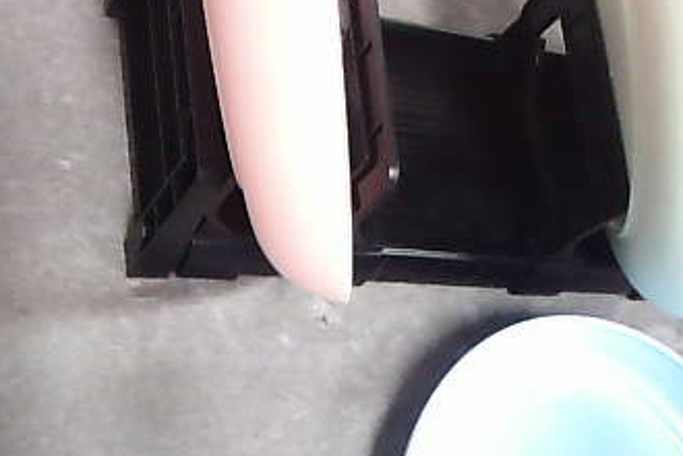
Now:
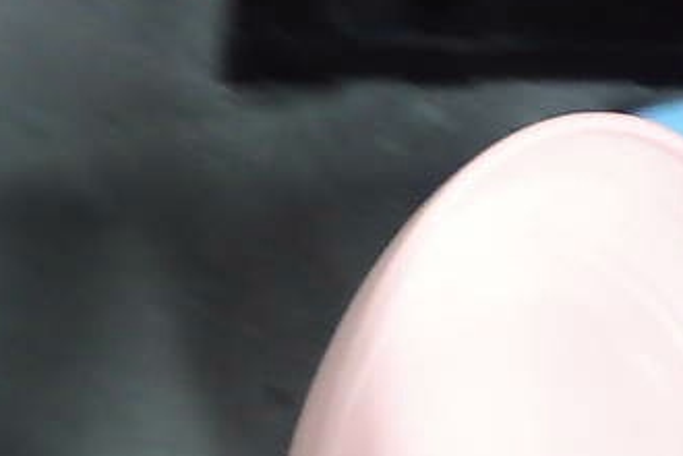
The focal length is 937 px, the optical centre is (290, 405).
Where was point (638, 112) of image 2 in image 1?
[509, 317]
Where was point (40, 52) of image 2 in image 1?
out of view
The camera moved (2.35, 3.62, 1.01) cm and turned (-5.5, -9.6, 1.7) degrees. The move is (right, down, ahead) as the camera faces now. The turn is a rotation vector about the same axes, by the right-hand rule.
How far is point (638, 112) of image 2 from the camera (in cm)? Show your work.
In image 1: (509, 317)
Lens distortion: small
With the camera's turn undone = (509, 317) rotated by (5.5, 9.6, -1.7) degrees = (683, 208)
Disparity in y = 208 - 112 = 96 px
Pixels from centre = 208 - 405 = -197 px
Depth = (focal length × move down - pixels from centre × move ahead) / disparity = (937 × 3.62 - (-197) × 1.01) / 96 = (3391.94 - (-198.97)) / 96 = 3590.91 / 96 = 37.4 cm
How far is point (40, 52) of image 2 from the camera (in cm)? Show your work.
In image 1: out of view, so can't triangulate
Estimated depth ≈ 32.0 cm
